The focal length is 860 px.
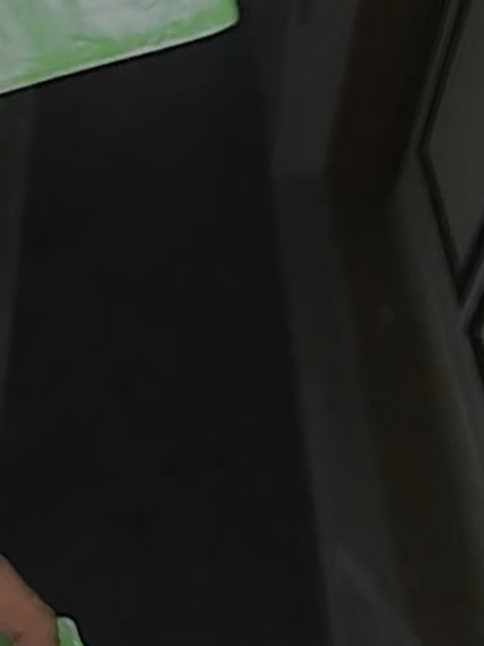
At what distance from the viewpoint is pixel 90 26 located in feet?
0.819

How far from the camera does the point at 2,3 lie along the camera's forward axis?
237 millimetres

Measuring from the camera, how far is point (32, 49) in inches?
9.74

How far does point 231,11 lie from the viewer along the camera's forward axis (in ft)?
0.855
